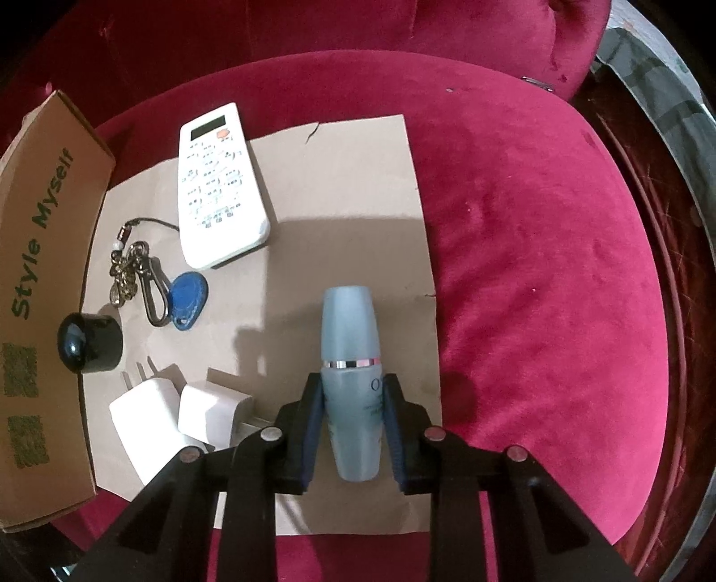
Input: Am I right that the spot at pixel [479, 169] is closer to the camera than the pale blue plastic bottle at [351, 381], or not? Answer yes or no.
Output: No.
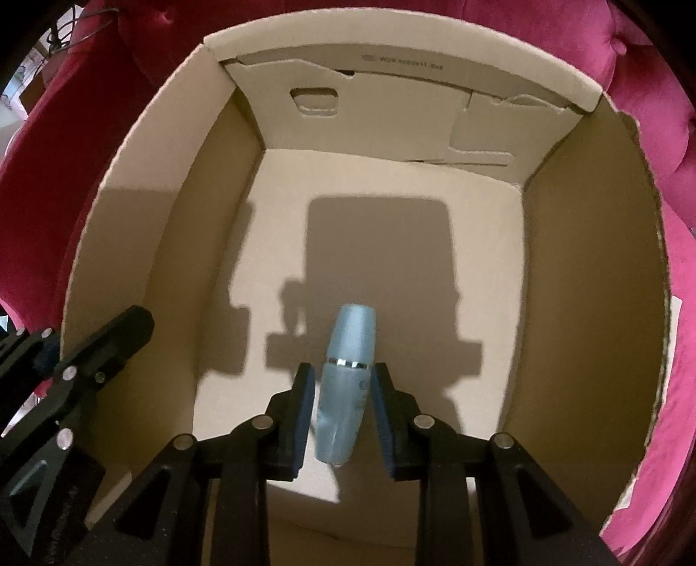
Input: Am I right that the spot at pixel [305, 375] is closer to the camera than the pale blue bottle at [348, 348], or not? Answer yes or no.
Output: Yes.
